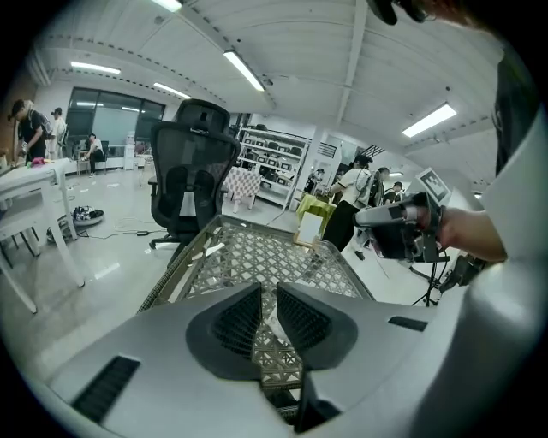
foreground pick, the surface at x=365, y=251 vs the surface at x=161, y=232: the surface at x=161, y=232
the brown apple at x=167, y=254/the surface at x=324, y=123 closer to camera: not in view
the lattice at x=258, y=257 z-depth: 1.4 ft
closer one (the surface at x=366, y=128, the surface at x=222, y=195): the surface at x=222, y=195
